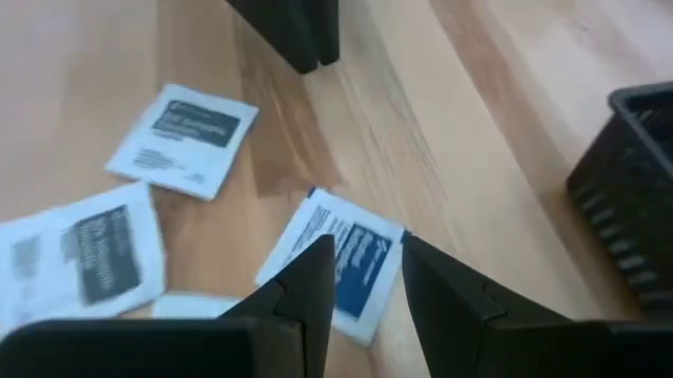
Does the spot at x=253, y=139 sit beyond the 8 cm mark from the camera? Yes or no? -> Yes.
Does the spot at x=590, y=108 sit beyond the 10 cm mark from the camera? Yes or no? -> Yes.
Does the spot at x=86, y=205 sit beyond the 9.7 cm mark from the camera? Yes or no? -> Yes.
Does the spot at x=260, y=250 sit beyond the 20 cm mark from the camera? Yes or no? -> No.
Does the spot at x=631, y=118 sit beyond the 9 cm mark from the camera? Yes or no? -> Yes.
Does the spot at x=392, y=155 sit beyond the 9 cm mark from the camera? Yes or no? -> Yes.
